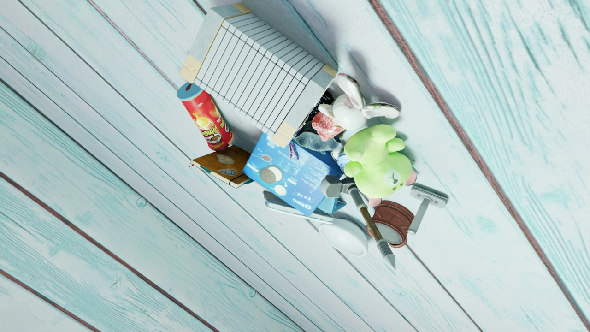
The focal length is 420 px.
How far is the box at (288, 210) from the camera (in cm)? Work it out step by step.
Edge pixels: (263, 196), (332, 223)
Physical size ≈ 22.8 cm
Apparent size = √((332 - 263)² + (223 - 196)²) = 74 px
Depth = focal length · physical size / apparent size = 420 · 22.8 / 74 = 129.4 cm
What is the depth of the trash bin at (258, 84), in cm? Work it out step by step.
Edge pixels: (198, 31), (311, 111)
Physical size ≈ 27.4 cm
Apparent size = √((311 - 198)² + (111 - 31)²) = 138 px
Depth = focal length · physical size / apparent size = 420 · 27.4 / 138 = 83.4 cm
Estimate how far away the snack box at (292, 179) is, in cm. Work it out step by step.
Edge pixels: (247, 161), (337, 208)
Physical size ≈ 28.0 cm
Apparent size = √((337 - 247)² + (208 - 161)²) = 102 px
Depth = focal length · physical size / apparent size = 420 · 28.0 / 102 = 115.3 cm
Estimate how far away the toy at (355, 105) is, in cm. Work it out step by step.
Edge pixels: (335, 75), (398, 116)
Physical size ≈ 15.6 cm
Apparent size = √((398 - 335)² + (116 - 75)²) = 75 px
Depth = focal length · physical size / apparent size = 420 · 15.6 / 75 = 87.4 cm
